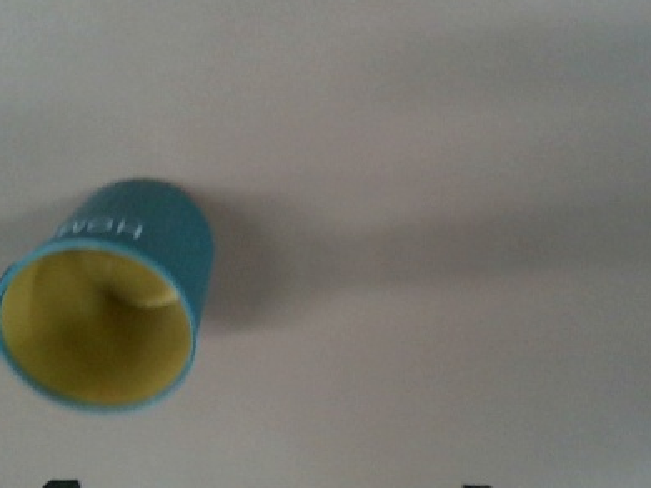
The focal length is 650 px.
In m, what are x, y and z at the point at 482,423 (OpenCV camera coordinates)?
(0.098, 0.113, 0.403)

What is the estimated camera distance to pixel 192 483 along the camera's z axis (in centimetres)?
41.1

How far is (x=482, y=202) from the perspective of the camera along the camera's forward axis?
1.135 ft

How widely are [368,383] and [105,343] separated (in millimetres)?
155

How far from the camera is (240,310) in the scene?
36.4 centimetres

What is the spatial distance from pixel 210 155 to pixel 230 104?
0.093 feet

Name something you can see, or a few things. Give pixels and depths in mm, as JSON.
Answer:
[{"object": "cup", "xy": [109, 313], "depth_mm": 347}]

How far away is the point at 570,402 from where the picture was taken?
1.313 ft

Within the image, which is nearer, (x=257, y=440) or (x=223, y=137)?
(x=223, y=137)

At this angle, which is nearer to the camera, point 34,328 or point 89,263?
point 34,328

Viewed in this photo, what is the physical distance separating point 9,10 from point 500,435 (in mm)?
362

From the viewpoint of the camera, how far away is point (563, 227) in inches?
13.92

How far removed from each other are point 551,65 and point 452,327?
152 mm

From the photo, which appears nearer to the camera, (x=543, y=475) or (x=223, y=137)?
(x=223, y=137)

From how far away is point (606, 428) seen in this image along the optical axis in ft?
1.34

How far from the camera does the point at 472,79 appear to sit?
1.052ft

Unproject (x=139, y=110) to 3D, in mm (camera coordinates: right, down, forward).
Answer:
(-92, -65, 318)

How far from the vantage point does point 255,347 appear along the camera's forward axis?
0.37 m
